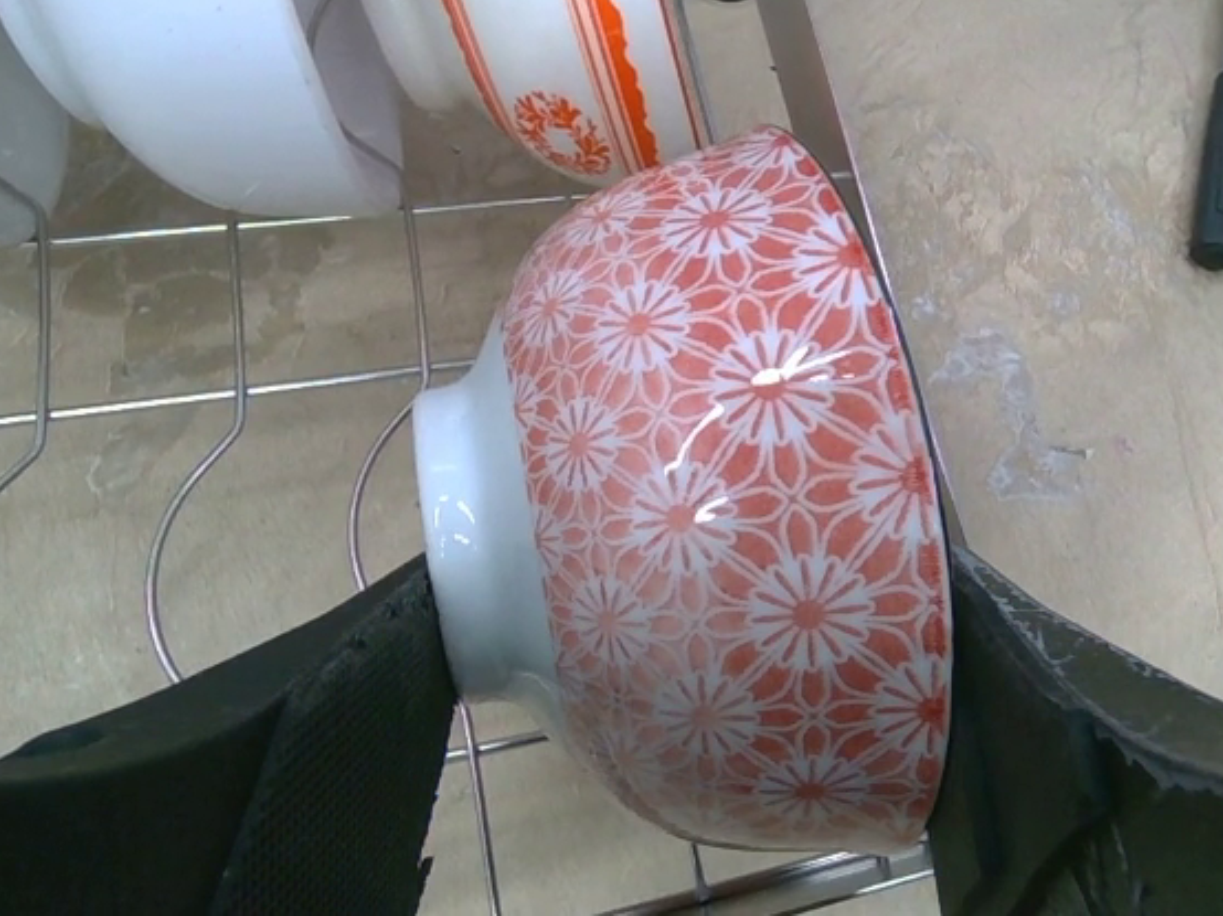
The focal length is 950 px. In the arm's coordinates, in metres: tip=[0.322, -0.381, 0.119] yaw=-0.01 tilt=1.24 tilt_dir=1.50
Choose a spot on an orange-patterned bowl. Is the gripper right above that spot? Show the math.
Orange-patterned bowl: at (678, 473)
Spot straight below the gripper: (704, 555)
Gap right in the image ~ -0.010 m
Gap up in the image ~ -0.003 m
Image right, in the arm's axes = (cos(yaw), sin(yaw)) = (cos(-0.01), sin(-0.01)) = (1.000, -0.010)
Image up, in the arm's axes = (-sin(yaw), cos(yaw)) = (0.010, 1.000)
Move = gap right * image right + gap up * image up = -0.010 * (1.000, -0.010) + (-0.003) * (0.010, 1.000) = (-0.010, -0.003) m
Target = tip + move = (0.322, -0.381) + (-0.010, -0.003) = (0.312, -0.384) m
Length of the move = sqrt((-0.010)**2 + (-0.003)**2) = 0.010 m
Lined up (within 0.02 m)? 0.010 < 0.02, so yes
